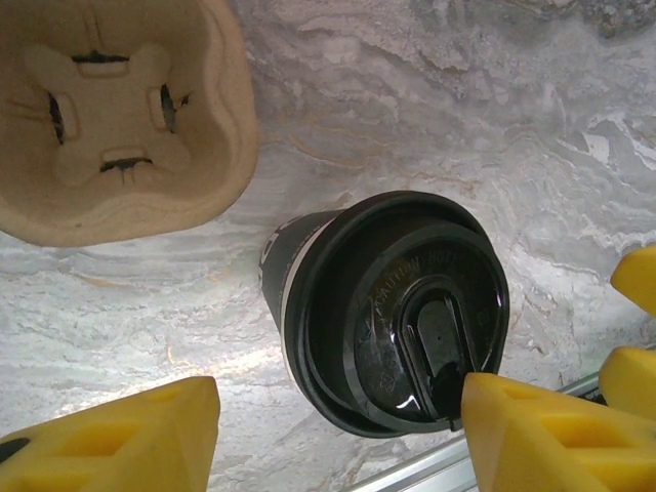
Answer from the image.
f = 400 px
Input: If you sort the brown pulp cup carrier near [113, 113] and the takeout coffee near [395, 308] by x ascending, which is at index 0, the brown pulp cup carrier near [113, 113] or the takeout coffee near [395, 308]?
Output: the brown pulp cup carrier
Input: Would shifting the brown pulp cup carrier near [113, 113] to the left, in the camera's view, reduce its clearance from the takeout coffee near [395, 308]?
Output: no
